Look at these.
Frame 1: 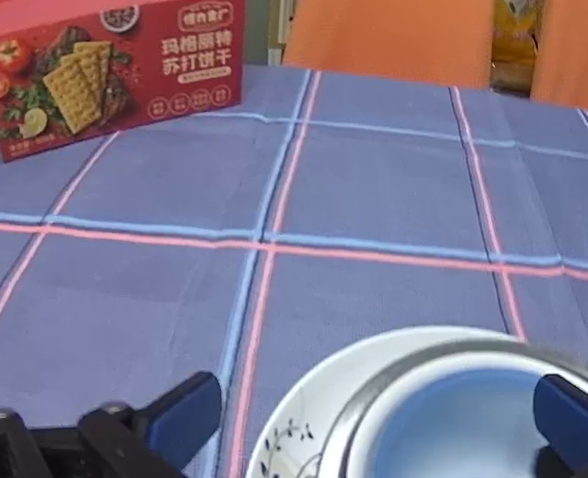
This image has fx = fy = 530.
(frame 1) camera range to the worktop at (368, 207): 0.357 meters.
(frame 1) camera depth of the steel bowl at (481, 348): 0.185 meters.
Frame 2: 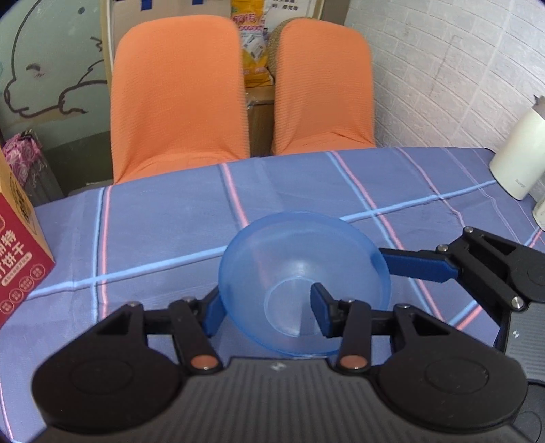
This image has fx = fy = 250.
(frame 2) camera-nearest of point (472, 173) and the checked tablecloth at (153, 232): The checked tablecloth at (153, 232).
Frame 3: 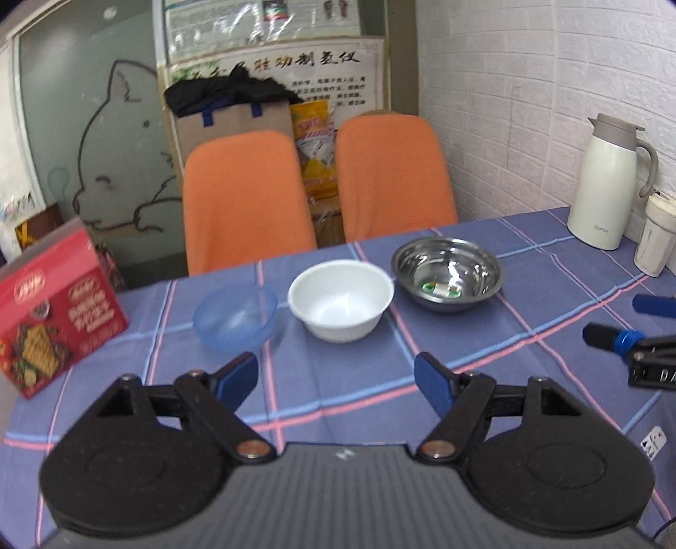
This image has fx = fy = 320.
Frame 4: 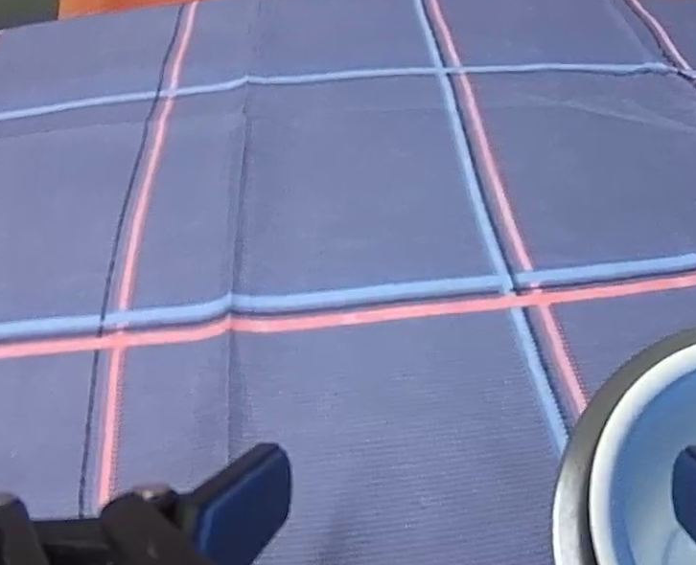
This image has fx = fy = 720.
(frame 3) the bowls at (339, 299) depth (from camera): 0.386 meters.
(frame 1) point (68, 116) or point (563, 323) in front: Point (563, 323).
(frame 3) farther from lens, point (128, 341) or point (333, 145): Point (333, 145).
